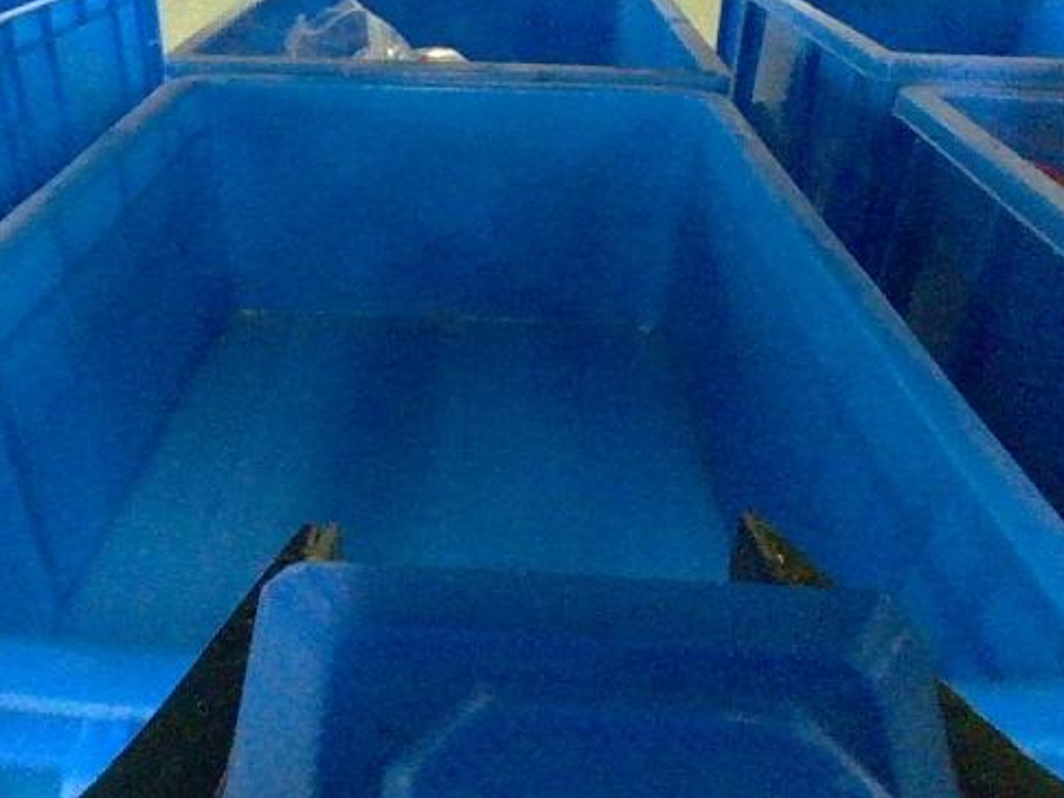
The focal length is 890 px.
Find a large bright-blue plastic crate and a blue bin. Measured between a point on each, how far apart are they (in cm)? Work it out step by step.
Large bright-blue plastic crate: pixel (47, 38), depth: about 72.7 cm
Blue bin: pixel (442, 717), depth: about 5.8 cm
Gap across the image: about 44.8 cm
Depth gap = 72.7 - 5.8 = 66.9 cm
Total distance = sqrt(gap across the image^2 + depth gap^2) = sqrt(44.8^2 + 66.9^2) = 80.5 cm
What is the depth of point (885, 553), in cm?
25.9
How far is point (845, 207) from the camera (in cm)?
59.9
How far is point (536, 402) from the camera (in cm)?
51.4
